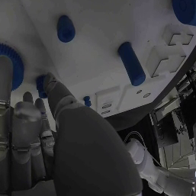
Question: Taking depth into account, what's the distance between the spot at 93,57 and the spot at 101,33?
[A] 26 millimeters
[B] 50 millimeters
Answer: [A] 26 millimeters

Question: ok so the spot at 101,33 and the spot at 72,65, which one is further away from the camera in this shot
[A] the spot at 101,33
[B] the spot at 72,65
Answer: [B] the spot at 72,65

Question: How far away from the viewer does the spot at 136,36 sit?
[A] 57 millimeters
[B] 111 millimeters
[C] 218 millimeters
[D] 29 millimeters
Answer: [B] 111 millimeters

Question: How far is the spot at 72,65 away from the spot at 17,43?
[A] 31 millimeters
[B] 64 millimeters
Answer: [B] 64 millimeters

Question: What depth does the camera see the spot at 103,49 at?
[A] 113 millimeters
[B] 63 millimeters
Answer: [A] 113 millimeters

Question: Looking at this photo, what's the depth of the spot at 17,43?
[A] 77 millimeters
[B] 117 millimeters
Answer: [A] 77 millimeters

